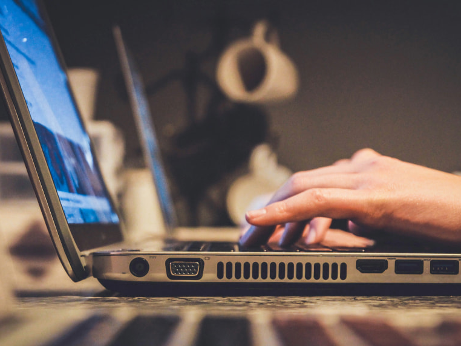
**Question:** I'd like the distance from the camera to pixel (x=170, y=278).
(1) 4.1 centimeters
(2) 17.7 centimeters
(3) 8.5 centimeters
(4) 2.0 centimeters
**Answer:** 2

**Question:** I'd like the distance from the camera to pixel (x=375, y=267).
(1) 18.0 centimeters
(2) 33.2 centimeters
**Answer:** 1

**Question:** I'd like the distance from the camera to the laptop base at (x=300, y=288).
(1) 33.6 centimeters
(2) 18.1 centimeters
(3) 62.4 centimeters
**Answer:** 2

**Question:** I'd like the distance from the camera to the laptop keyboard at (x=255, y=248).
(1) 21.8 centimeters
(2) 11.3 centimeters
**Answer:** 1

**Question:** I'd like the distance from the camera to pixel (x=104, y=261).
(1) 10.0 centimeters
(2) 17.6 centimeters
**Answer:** 2

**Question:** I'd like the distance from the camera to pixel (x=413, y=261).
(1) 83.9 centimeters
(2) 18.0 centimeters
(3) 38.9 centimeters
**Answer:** 2

